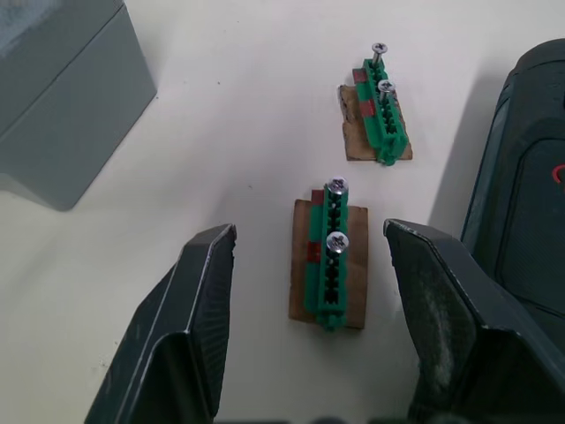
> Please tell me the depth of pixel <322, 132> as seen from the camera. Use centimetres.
About 14.4 centimeters.
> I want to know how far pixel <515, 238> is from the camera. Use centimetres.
About 9.5 centimeters.
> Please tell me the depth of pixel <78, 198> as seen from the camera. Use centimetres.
About 13.1 centimeters.
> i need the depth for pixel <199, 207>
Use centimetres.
About 12.9 centimeters.
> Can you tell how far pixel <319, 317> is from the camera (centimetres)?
About 10.7 centimeters.
